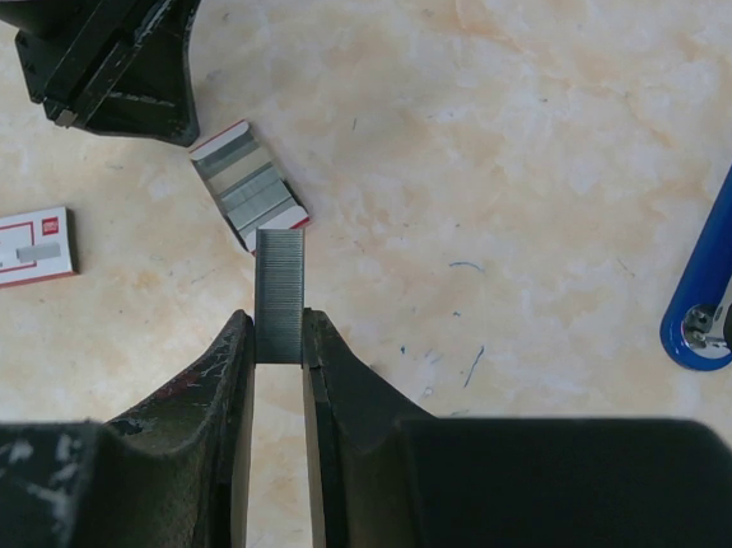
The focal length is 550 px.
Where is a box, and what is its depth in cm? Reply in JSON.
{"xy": [14, 249], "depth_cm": 31.5}
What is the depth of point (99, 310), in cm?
31.8
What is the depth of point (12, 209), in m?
0.332
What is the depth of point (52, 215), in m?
0.317
